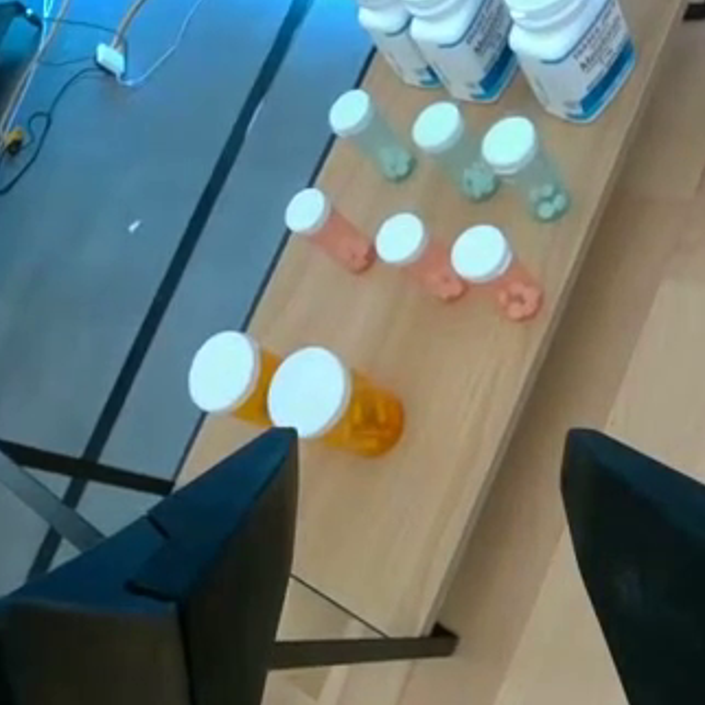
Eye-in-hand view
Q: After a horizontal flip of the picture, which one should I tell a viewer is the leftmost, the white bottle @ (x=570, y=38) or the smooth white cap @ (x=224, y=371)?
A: The white bottle.
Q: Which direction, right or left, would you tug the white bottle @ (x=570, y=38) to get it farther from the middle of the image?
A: Right.
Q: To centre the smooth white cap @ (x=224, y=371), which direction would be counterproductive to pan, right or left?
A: Right.
